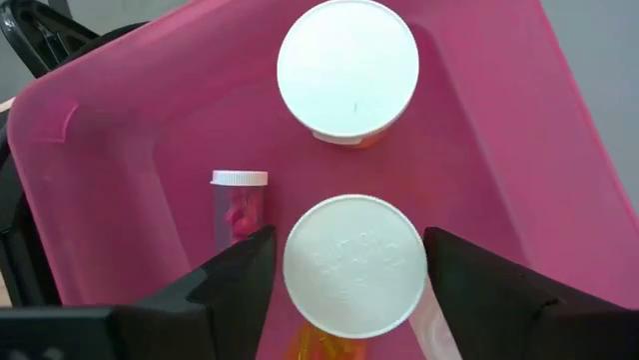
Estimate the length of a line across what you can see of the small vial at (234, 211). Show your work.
True span ≈ 2.5 cm
Edges: (214, 211), (263, 211)
Span in the image = 263 - 214 = 49 px
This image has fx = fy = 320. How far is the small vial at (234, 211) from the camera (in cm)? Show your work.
Distance from the camera = focal length · true span / span in the image = 320 · 2.5 / 49 = 16.3 cm
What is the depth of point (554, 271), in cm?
15.2
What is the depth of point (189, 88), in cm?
16.4
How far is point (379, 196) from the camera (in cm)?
16.7
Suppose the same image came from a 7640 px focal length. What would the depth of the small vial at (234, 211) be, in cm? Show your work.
Distance from the camera = focal length · true span / span in the image = 7640 · 2.5 / 49 = 389.8 cm
